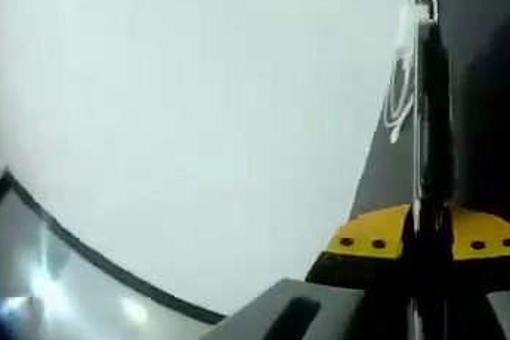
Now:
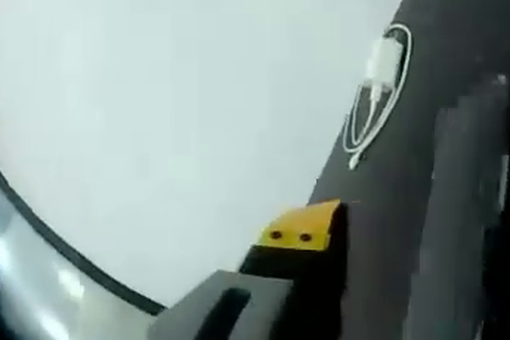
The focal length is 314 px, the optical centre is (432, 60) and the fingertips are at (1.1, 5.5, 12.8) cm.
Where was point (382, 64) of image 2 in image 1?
[410, 29]
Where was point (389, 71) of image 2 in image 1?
[418, 38]
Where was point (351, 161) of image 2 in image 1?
[392, 136]
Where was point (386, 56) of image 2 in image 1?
[414, 21]
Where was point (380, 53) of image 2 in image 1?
[408, 19]
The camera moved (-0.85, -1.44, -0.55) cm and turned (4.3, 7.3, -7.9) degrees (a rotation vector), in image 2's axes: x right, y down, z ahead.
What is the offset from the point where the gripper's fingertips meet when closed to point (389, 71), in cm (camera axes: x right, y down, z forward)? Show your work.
Match in image 1: (418, 38)
Lens distortion: small
Without the rotation = (418, 38) rotated by (-4.3, -7.3, 7.9) degrees = (379, 57)
Parallax in y = 57 − 71 = -14 px
Pixels from centre = 57 − 60 = -3 px
Depth = (focal length × move down − pixels from centre × move ahead) / parallax = (314 × (-1.44) − (-3) × (-0.55)) / (-14) = (-452.16 − 1.65) / (-14) = -453.81 / (-14) = 32.4 cm
Right of the camera = (x − centre x) × depth / focal length = (389 − 432) × 32.4 / 314 = -4.4 cm
Down from the camera = (y − centre y) × depth / focal length = (71 − 60) × 32.4 / 314 = 1.1 cm
From the fingertips = (right, down, depth) − fingertips = (-4.4, 1.1, 32.4) − (1.1, 5.5, 12.8) = (-5.5, -4.4, 19.6) cm
Would closing now pinch that exact spot? no
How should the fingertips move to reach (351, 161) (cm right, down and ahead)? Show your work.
Match in image 1: (392, 136)
Lens distortion: too large to triangulate
Estimated depth ≈ 32.8 cm
Right of the camera ≈ -9.0 cm
Down from the camera ≈ 11.2 cm
From the fingertips = (right, down, depth) − fingertips = (-9.0, 11.2, 32.8) − (1.1, 5.5, 12.8) = (-10.1, 5.7, 20.0) cm
Would closing now pinch that exact spot? no
